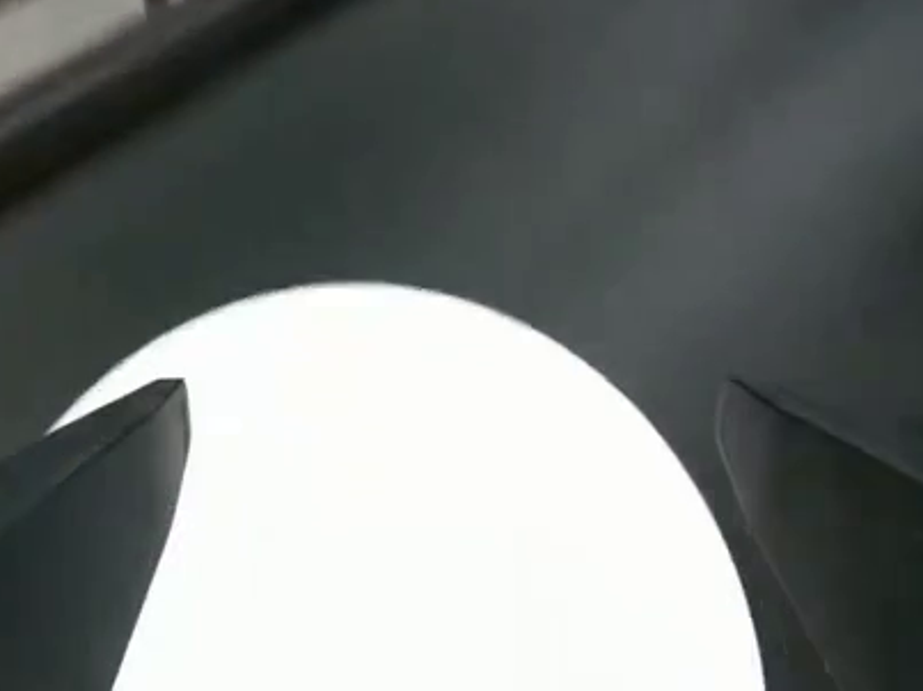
<question>Please report the left/right offset of the white bowl at 385,486 from the gripper. Don't guess: give 'absent' if it isn't shown.</question>
<answer>1.2 centimeters left</answer>
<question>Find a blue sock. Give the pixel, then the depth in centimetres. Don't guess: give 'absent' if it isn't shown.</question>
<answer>absent</answer>
